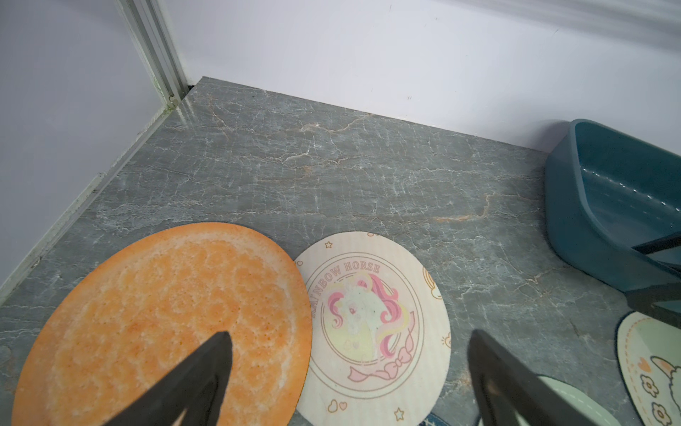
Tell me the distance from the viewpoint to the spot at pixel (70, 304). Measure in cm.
20.7
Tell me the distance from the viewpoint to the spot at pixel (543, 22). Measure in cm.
30.7
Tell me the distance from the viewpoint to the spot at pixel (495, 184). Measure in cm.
37.1
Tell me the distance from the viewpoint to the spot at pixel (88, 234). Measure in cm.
24.7
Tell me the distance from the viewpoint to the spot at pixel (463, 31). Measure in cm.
32.3
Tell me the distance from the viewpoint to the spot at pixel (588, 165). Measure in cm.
40.5
